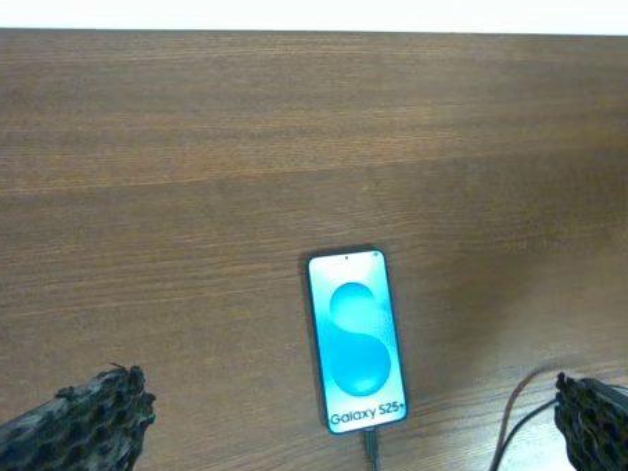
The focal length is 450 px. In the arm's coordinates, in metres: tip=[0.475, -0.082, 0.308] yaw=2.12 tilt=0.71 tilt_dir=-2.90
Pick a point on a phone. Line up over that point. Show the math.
Phone: at (354, 320)
Where the gripper would land: (266, 351)
Gap right in the image ≈ 0.077 m
Gap up in the image ≈ 0.029 m
Image right, in the arm's axes = (cos(yaw), sin(yaw)) = (cos(2.12), sin(2.12)) = (-0.522, 0.853)
Image up, in the arm's axes = (-sin(yaw), cos(yaw)) = (-0.853, -0.522)
Move = gap right · image right + gap up · image up = 0.077 · (-0.522, 0.853) + 0.029 · (-0.853, -0.522) = (-0.065, 0.051) m
Goal = tip + move = (0.475, -0.082) + (-0.065, 0.051) = (0.410, -0.031) m
Distance to move = √((-0.065)² + 0.051²) = 0.083 m
Lined up before the move (within 0.02 m)? 0.083 ≥ 0.02, so no
